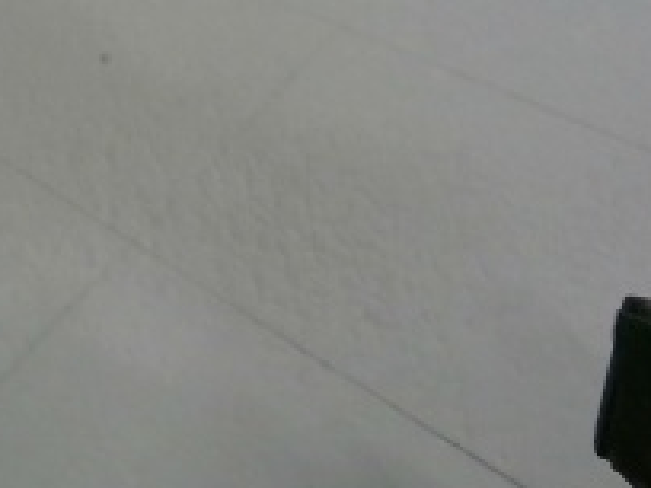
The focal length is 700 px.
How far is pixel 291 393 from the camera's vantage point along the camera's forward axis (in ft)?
0.481

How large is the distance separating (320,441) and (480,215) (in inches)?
2.70

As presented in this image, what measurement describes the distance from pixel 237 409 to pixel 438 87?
0.348 feet

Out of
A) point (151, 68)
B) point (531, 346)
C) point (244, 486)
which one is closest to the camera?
point (244, 486)

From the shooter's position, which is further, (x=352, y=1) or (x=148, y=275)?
(x=352, y=1)

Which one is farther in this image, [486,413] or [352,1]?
[352,1]

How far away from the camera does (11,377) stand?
0.469 feet

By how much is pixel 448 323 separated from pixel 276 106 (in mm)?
76

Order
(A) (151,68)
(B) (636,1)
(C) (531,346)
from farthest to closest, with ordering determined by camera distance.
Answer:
(B) (636,1), (A) (151,68), (C) (531,346)

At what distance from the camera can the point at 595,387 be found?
0.153 metres

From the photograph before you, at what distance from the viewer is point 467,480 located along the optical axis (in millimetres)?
140

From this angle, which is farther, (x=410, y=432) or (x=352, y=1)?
(x=352, y=1)

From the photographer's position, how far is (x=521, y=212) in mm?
177

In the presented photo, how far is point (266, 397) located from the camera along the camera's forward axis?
146mm

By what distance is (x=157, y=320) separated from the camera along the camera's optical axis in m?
0.154

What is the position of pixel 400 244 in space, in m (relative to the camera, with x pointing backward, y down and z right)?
(-0.169, 0.000, 0.017)

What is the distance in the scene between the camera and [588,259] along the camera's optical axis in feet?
0.560

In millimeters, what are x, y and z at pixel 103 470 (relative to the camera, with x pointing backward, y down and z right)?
(-134, 46, -45)

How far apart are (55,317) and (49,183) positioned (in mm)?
40

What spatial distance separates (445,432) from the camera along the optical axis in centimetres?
14.5

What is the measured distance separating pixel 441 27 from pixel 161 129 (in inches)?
3.43

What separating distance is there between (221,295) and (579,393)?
0.254 ft

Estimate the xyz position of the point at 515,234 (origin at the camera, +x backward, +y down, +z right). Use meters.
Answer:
(-0.173, -0.002, 0.043)
